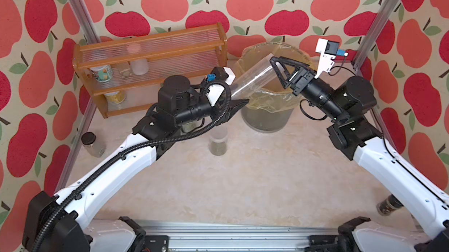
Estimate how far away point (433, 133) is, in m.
0.820
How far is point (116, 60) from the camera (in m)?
0.841
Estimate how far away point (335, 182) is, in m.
0.880
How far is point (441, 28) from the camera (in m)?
0.801
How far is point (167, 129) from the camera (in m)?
0.557
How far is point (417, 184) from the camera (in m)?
0.457
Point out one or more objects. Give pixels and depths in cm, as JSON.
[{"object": "yellow container lower shelf", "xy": [115, 98], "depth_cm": 103.8}, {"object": "small glass jar on shelf", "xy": [126, 75], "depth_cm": 96.5}, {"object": "small black lid spice jar", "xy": [97, 149], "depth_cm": 91.0}, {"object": "white bottle on shelf", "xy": [140, 67], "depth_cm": 96.9}]
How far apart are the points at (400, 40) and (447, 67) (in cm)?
24.8
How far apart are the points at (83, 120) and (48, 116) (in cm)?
23.2
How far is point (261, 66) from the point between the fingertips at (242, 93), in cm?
9.1
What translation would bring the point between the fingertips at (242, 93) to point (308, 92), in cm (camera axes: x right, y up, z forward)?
14.4, 0.6, -8.1
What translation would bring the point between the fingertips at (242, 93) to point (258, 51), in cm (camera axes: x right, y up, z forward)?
7.9, 13.9, 22.6
